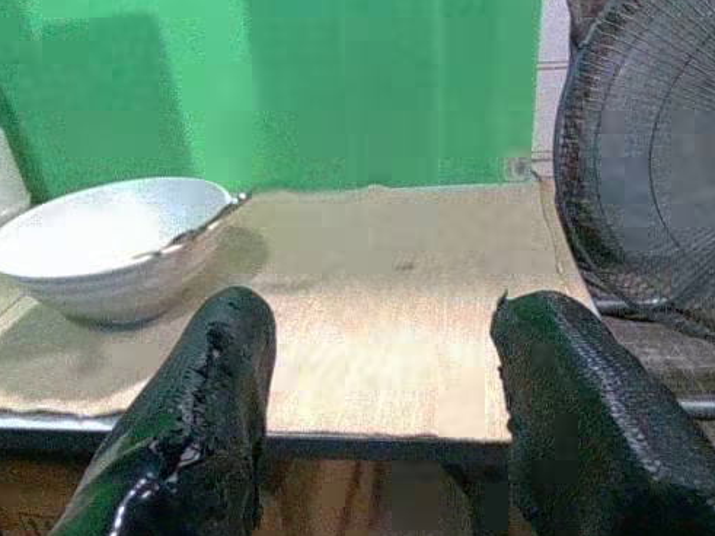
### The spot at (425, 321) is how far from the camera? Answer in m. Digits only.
0.367

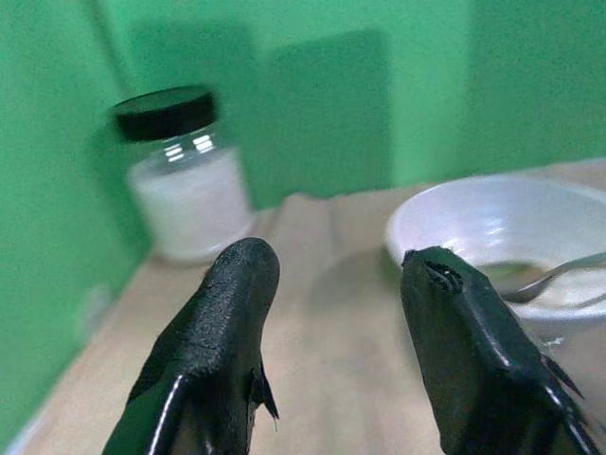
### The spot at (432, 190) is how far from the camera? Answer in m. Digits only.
0.321

